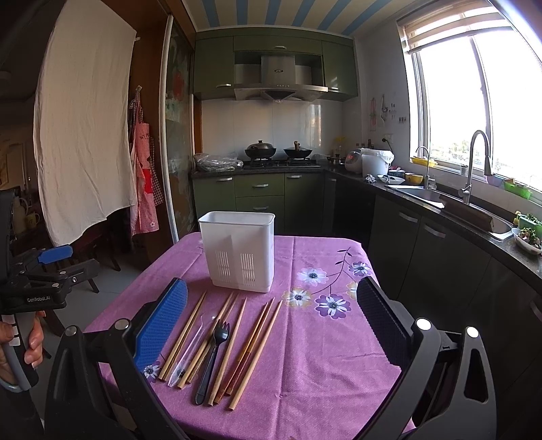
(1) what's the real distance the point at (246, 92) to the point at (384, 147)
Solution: Roughly 4.8 feet in a straight line.
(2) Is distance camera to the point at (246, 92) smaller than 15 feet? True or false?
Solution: True
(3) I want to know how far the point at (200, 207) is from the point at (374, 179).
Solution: My estimate is 5.1 feet.
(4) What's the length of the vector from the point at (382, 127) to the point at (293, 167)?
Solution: It's about 3.3 feet.
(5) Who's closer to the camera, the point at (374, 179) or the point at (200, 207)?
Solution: The nearer one is the point at (374, 179).
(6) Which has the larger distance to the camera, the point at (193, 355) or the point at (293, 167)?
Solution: I think the point at (293, 167).
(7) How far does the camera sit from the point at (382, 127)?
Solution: The point at (382, 127) sits about 5.4 feet away.
